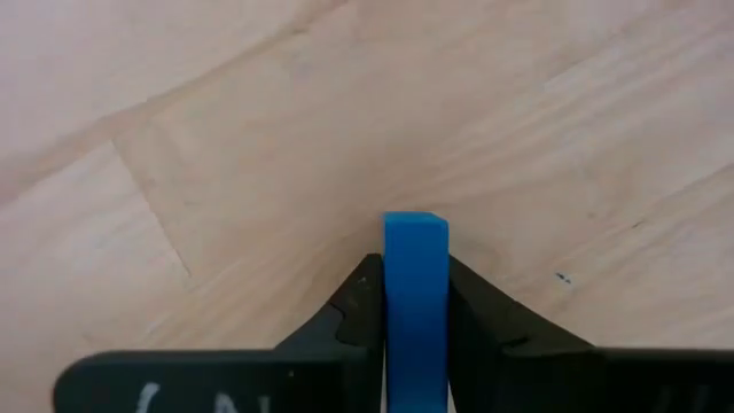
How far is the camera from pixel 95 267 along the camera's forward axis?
0.11m

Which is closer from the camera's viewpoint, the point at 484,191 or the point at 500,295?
the point at 500,295

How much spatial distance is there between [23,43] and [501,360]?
14.5 cm

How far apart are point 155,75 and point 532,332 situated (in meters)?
0.11

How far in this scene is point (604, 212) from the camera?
4.18 inches

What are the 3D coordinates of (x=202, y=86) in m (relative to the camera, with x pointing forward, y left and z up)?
(0.104, 0.047, 0.035)

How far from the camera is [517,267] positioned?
10.8 cm

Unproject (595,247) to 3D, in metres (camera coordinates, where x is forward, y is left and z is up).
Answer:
(0.107, -0.066, -0.011)

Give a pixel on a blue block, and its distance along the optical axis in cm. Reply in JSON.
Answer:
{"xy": [414, 286], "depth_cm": 8.0}

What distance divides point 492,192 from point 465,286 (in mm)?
36

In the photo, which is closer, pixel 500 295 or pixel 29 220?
pixel 500 295

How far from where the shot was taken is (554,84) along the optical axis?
103 millimetres

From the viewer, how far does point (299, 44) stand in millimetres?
103

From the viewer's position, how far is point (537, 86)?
0.10 metres

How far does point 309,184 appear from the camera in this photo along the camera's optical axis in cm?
10.6

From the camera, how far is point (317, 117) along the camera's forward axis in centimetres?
10.5
